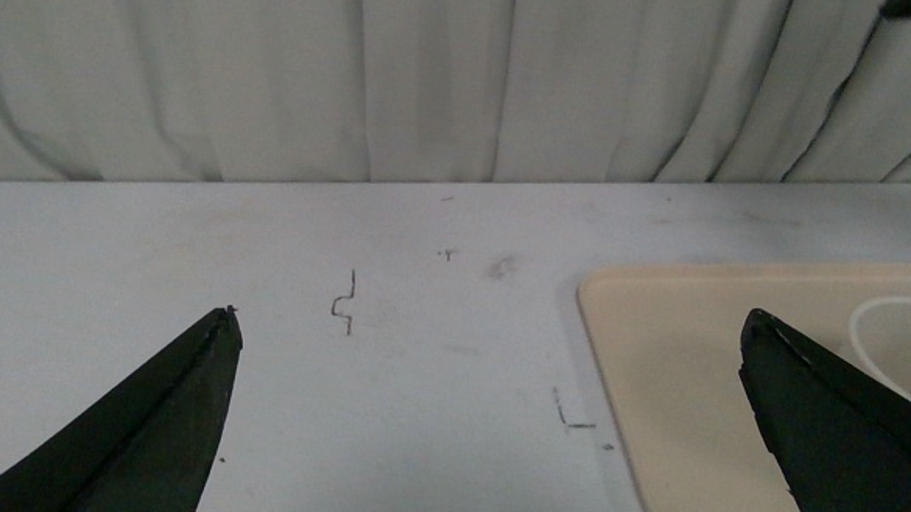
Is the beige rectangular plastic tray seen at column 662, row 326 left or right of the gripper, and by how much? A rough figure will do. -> Measured left/right from the fingertips, the beige rectangular plastic tray sits 17 centimeters right.
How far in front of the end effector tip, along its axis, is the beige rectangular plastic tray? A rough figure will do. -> The gripper's remaining advance to be level with the beige rectangular plastic tray is 25 centimeters.
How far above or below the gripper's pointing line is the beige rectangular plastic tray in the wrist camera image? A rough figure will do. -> In the gripper's own frame, the beige rectangular plastic tray's up/down displacement from the approach line is 25 centimeters down.
